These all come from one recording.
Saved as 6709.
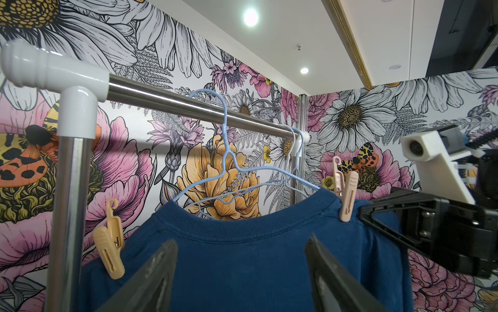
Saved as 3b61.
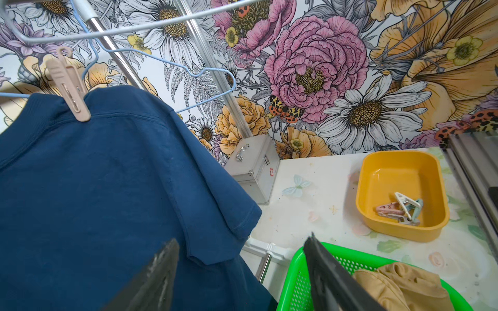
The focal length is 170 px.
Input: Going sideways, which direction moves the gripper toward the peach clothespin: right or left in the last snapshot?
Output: left
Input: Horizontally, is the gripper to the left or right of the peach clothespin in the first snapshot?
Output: left
